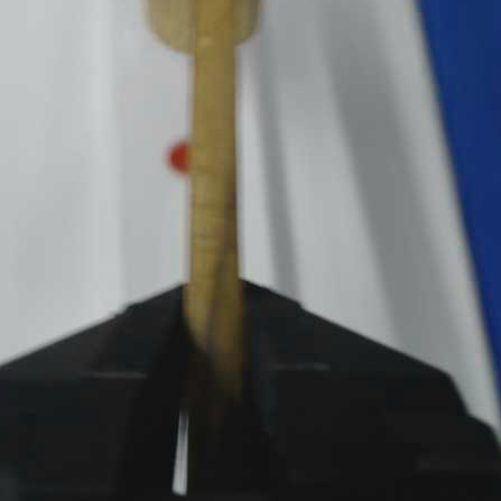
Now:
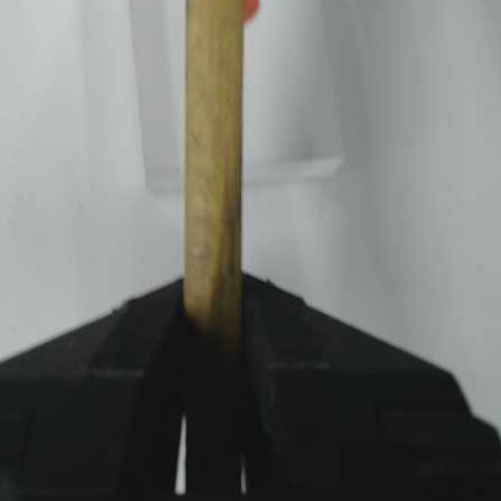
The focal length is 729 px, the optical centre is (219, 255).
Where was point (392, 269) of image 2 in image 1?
out of view
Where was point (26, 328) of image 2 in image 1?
out of view
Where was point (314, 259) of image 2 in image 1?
out of view
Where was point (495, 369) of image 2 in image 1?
out of view
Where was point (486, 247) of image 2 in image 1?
out of view
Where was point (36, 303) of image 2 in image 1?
out of view
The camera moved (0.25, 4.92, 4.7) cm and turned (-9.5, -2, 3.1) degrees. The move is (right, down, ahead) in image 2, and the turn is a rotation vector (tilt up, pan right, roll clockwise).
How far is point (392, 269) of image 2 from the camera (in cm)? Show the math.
Same point in image 1: out of view, so can't triangulate
Depth ≈ 20.9 cm
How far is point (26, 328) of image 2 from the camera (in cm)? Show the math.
Same point in image 1: out of view, so can't triangulate
Depth ≈ 20.1 cm
